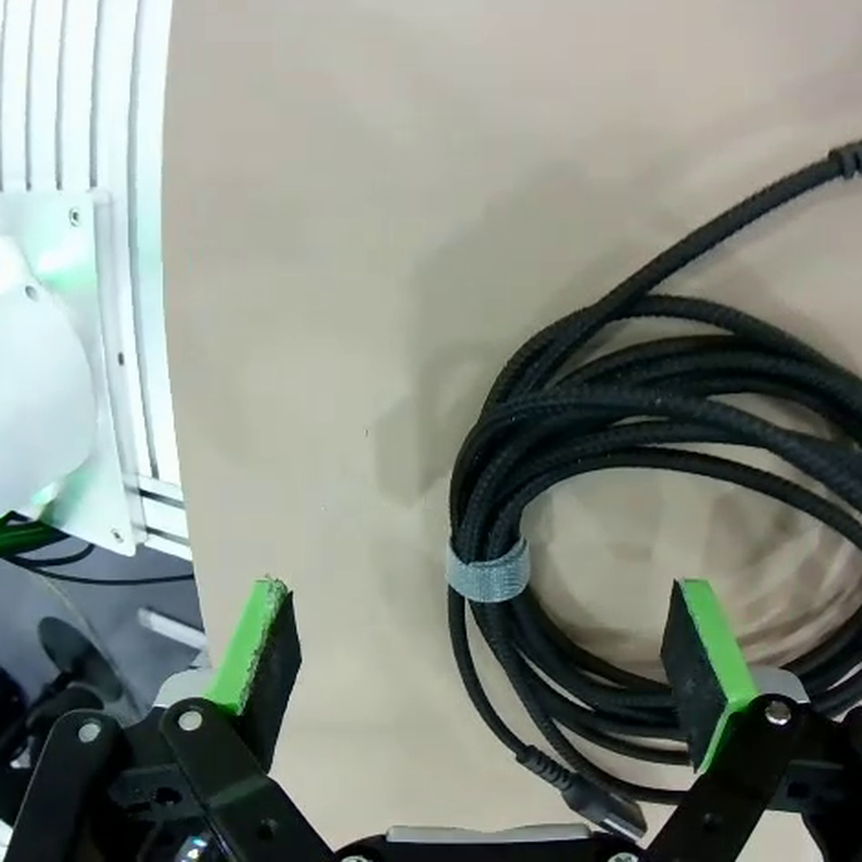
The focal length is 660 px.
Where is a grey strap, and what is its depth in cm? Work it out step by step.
Pixel: (489, 575)
Opposite edges: (447, 577), (529, 569)
Span in the image = √((529 − 447)² + (577 − 569)²) = 82 px
Physical span ≈ 1.9 cm
Depth = focal length × physical span / span in the image = 660 × 1.9 / 82 = 15.3 cm
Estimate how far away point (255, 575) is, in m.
0.195
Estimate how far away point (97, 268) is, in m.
0.319
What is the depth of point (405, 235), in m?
0.139
